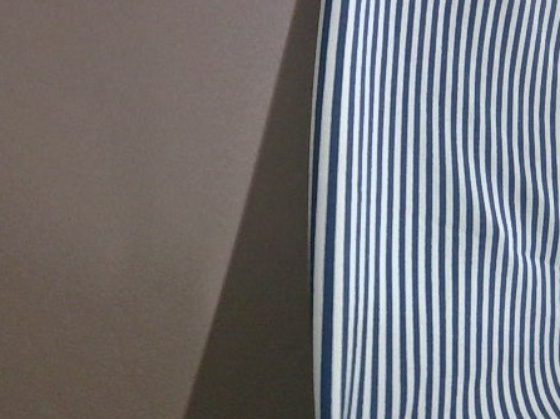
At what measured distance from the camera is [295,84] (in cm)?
22.0

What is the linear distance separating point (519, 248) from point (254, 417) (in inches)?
5.37

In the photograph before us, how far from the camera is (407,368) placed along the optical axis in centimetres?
22.4

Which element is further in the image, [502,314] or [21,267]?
[502,314]

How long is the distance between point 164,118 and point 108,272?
0.055 meters

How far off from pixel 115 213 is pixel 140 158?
2.0 centimetres

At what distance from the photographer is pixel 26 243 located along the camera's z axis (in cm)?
17.8

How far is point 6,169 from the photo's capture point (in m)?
0.179

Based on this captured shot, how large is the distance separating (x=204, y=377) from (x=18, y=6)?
0.440ft

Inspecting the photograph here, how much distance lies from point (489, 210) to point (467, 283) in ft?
0.109

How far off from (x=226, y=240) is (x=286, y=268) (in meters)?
0.024

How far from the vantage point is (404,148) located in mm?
239

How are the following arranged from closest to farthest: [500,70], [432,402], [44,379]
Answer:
[44,379], [432,402], [500,70]

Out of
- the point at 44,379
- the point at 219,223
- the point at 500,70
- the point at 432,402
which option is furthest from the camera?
the point at 500,70

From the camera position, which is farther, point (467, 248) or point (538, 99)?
point (538, 99)

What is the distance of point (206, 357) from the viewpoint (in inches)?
7.58

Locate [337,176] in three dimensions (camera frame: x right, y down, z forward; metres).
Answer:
(0.022, -0.012, 0.221)

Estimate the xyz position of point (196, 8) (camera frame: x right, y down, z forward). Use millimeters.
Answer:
(-30, -72, 211)

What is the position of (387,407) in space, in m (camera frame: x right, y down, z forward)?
(0.040, 0.074, 0.217)

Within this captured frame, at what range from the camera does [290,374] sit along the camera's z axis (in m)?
0.202

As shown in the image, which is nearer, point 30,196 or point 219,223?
point 30,196

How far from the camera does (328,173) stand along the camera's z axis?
0.719 feet

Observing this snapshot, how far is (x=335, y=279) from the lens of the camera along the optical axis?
0.671ft
